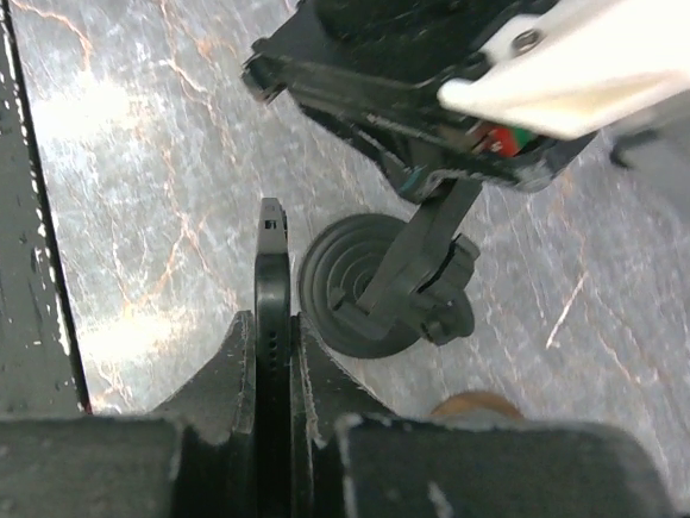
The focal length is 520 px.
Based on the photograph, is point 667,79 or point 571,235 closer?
point 667,79

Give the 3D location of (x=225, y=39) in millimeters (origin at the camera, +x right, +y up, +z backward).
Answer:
(-91, 166, -381)

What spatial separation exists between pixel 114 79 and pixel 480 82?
1.129 ft

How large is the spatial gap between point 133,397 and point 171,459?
15.39 inches

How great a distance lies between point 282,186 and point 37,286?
7.90 inches

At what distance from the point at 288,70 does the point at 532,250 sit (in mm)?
338

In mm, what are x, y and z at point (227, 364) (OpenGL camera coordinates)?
(-23, -21, -100)

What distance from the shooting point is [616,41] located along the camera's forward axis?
8.7 cm

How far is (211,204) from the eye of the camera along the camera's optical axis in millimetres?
385

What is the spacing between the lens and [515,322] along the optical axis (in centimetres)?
43.8

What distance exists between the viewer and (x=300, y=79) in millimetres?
146

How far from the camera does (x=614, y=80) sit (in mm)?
85

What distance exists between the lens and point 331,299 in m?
0.393

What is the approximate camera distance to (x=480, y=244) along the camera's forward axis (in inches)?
16.89

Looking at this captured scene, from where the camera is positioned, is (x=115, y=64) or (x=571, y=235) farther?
(x=571, y=235)

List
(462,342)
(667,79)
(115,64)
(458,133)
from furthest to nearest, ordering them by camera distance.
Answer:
(462,342) > (115,64) > (458,133) > (667,79)

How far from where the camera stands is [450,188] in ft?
0.691

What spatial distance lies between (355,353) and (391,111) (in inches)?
11.73

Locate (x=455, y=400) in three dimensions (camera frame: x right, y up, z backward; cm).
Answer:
(8.7, -11.4, -42.5)

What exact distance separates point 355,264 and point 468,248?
0.189m

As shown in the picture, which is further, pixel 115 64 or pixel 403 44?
pixel 115 64

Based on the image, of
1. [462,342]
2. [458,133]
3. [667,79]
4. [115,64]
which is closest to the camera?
[667,79]

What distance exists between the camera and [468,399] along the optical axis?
1.400ft
